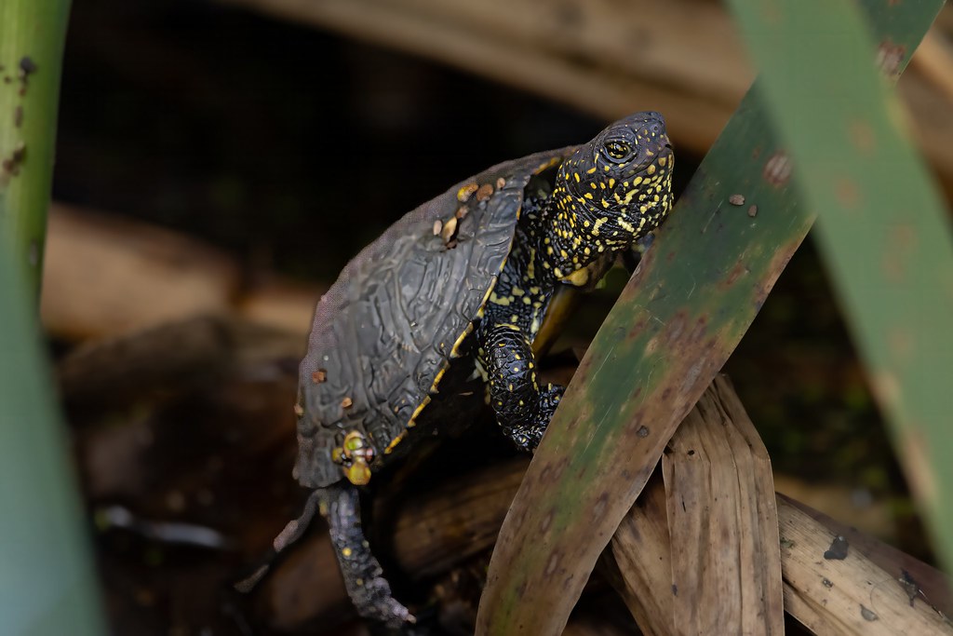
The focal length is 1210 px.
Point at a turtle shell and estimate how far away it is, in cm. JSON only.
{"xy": [404, 316], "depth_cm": 17.4}
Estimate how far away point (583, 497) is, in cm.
14.8
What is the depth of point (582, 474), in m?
0.147
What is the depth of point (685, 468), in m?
0.149
